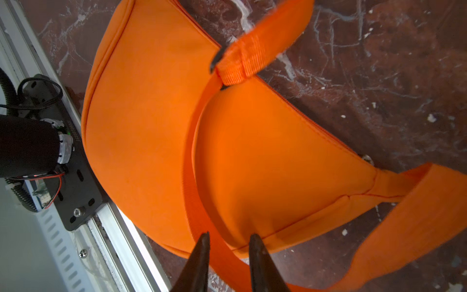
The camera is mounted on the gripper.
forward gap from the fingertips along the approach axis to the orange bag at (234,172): 0.048 m
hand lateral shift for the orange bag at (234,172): Right by 0.004 m
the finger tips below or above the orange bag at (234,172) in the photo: Below
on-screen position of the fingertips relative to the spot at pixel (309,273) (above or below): Above
